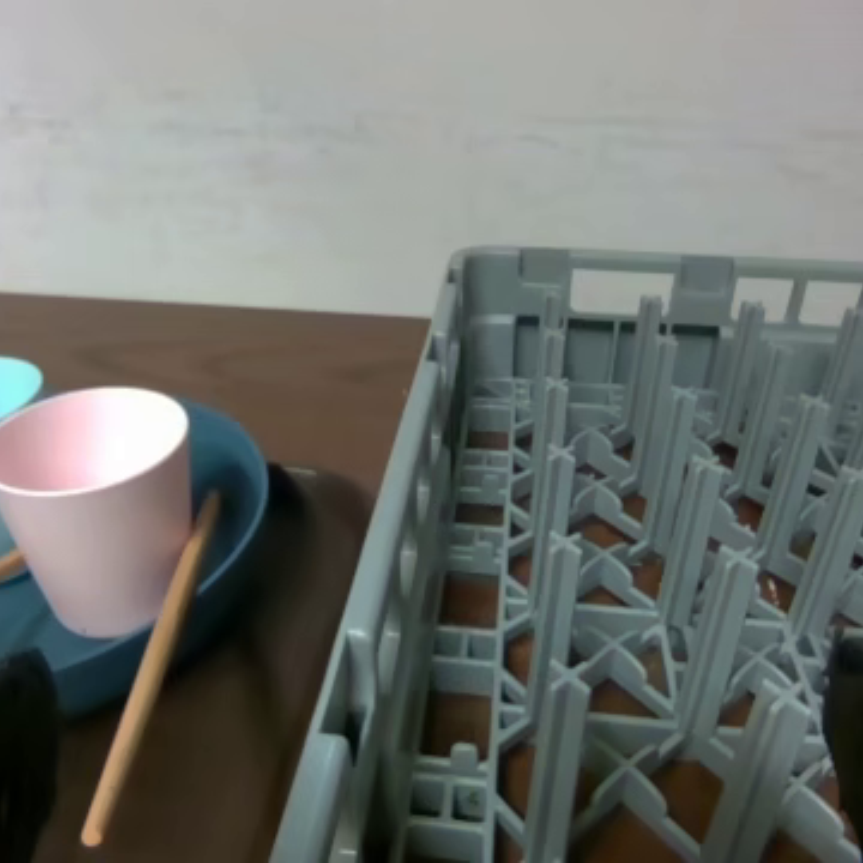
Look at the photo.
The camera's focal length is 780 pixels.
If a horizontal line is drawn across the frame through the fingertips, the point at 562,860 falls below it.
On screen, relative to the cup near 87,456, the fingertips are lower.
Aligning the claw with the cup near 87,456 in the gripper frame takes 14cm to the left and 8cm down.
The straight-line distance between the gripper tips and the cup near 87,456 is 27cm.
